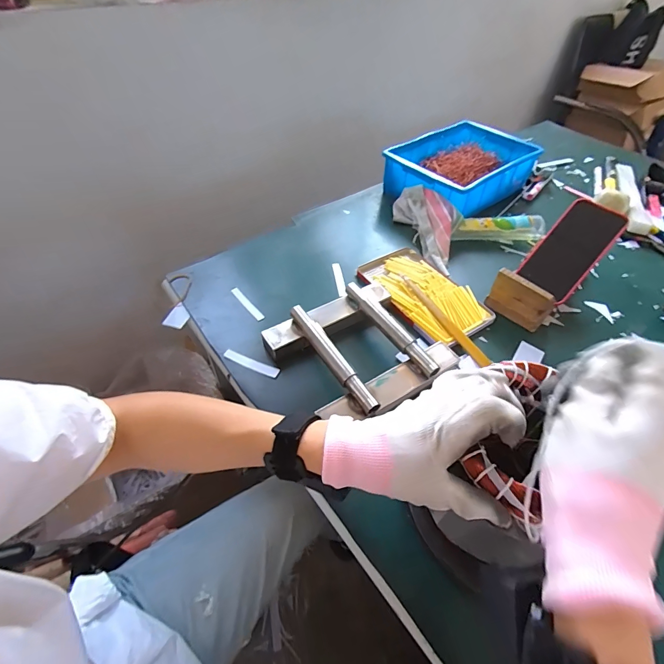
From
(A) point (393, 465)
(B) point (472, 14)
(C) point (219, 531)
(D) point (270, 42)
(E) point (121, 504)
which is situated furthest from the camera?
(B) point (472, 14)

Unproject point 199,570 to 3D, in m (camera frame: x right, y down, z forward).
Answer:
(-0.173, 0.312, 0.484)

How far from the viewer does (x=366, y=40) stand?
102.6 centimetres

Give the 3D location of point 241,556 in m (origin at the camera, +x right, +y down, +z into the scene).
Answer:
(-0.122, 0.302, 0.498)

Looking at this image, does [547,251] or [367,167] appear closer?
[547,251]

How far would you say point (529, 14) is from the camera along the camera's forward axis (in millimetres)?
1253

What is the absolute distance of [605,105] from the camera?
1.42 m

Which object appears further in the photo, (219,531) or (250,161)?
(250,161)

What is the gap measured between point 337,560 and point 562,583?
36.56 inches

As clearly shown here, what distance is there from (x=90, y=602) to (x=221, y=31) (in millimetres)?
1030

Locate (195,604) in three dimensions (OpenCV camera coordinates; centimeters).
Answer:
(-17.1, 34.0, 46.3)

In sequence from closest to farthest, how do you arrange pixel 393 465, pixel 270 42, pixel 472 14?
pixel 393 465
pixel 270 42
pixel 472 14

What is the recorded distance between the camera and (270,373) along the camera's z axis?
476mm

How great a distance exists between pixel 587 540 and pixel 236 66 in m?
1.14

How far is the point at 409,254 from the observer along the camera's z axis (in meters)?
0.64

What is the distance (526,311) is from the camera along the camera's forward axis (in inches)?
20.73

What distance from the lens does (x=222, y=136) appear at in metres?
1.19

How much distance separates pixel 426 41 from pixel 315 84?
1.205 feet

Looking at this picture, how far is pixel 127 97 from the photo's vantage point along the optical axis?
3.098ft

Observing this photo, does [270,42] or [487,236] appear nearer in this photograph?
[487,236]

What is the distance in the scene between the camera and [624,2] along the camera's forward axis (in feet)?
4.80

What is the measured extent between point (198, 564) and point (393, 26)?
1.32 metres

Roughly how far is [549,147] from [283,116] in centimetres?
77.5
